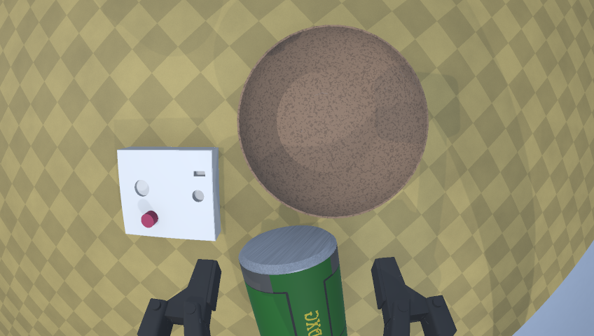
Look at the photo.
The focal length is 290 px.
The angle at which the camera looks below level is 80°.
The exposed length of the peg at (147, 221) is 9 mm.
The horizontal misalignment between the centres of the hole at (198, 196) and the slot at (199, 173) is 18 mm.
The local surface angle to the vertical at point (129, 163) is 90°.
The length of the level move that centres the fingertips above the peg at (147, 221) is 115 mm.
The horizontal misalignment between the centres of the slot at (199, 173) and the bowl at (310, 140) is 107 mm.
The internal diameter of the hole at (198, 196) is 10 mm.
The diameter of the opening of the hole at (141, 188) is 14 mm.
